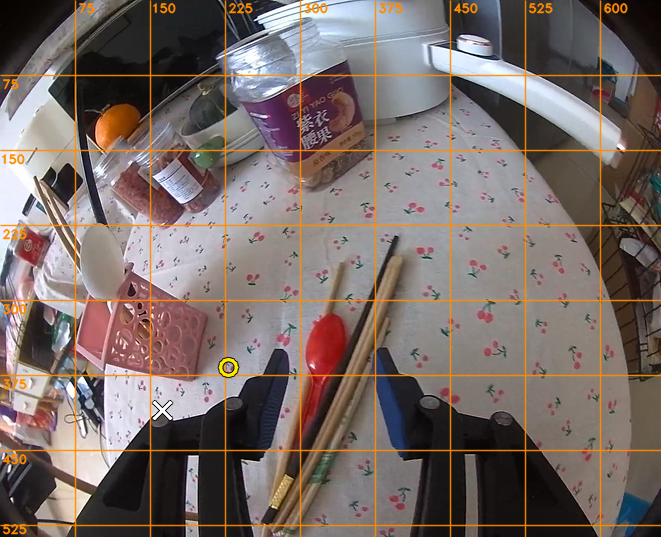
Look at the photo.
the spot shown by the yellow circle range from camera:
0.196 m.
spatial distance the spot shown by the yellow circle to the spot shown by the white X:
0.104 m.
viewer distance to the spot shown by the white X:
0.196 m.
